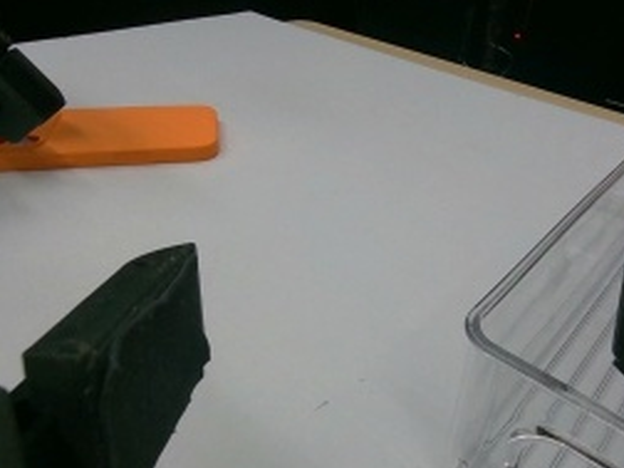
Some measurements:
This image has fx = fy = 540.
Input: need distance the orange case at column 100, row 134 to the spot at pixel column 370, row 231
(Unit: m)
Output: Approx. 0.194 metres
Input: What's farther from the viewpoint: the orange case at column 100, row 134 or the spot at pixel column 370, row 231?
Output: The orange case at column 100, row 134
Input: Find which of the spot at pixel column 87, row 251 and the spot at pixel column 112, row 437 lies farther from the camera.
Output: The spot at pixel column 87, row 251
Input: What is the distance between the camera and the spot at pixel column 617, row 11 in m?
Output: Approx. 1.683 metres
